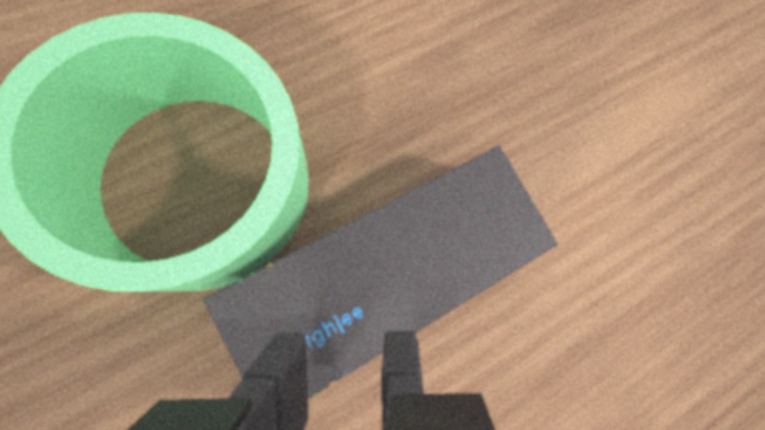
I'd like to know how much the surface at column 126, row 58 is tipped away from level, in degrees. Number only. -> 90
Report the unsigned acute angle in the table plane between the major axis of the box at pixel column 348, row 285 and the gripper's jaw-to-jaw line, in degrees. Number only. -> 29
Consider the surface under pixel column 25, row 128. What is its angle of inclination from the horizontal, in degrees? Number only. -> 90
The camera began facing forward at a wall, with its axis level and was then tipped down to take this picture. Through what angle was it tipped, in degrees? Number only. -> 78
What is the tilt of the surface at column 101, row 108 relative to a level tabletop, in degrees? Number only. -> 90
